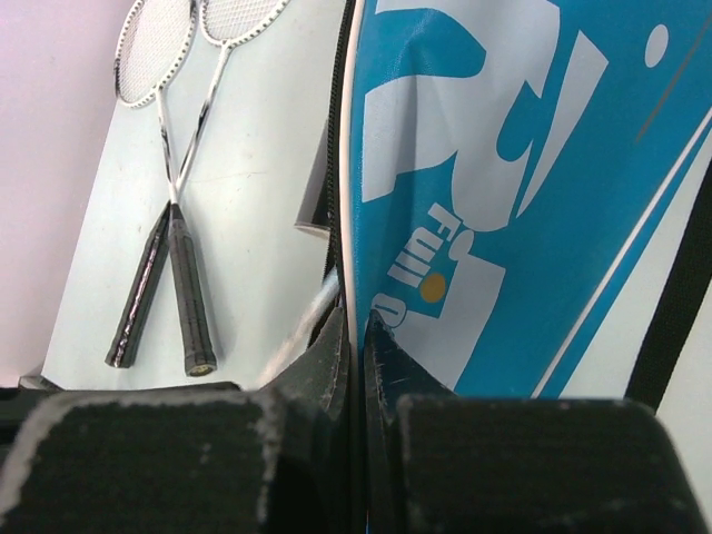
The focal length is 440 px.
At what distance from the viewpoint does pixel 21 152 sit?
2.107 ft

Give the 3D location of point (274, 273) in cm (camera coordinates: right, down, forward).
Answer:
(-8.4, 0.3, 42.3)

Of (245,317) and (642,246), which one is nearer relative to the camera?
(642,246)

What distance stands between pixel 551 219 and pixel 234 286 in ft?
1.074

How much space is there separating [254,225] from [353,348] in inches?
14.52

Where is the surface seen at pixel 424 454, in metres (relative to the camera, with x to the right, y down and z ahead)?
(0.005, 0.014, 0.032)

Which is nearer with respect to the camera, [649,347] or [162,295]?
[649,347]

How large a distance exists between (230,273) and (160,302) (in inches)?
4.86

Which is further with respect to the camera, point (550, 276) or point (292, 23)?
point (292, 23)

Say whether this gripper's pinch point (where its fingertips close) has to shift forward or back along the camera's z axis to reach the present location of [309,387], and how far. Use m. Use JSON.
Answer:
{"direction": "back", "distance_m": 0.067}

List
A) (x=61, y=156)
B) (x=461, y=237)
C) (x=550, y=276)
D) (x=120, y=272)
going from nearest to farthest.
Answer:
(x=461, y=237)
(x=550, y=276)
(x=120, y=272)
(x=61, y=156)

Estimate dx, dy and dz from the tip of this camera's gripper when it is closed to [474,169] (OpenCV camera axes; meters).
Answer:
(0.046, -0.056, 0.021)

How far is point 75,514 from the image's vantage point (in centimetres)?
2.9

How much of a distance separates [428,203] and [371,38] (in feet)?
0.187

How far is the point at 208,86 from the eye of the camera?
0.552 meters

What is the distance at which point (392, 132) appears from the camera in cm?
13.3

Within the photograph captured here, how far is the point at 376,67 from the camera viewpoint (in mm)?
126

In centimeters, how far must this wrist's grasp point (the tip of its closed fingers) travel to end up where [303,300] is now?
25.2

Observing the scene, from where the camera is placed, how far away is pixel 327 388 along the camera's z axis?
0.082 m

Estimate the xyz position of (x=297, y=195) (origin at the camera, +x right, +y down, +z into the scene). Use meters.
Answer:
(-0.062, -0.074, 0.427)

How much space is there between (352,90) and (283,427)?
105mm

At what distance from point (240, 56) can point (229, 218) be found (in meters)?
0.211

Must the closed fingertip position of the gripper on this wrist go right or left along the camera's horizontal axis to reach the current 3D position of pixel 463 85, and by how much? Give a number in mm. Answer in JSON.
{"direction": "right", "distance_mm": 38}

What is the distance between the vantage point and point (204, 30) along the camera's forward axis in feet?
1.917

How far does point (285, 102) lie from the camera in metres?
0.466

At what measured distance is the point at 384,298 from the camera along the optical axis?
0.488ft

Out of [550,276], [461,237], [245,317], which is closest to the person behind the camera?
[461,237]
